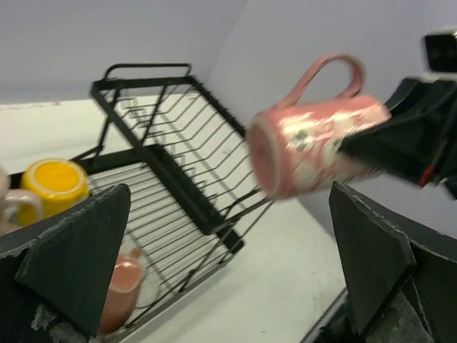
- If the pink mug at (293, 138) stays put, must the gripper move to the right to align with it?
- Yes
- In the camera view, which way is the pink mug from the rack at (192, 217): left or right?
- Right
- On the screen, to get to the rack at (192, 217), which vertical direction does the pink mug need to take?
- Down
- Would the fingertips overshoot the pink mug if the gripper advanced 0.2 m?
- Yes
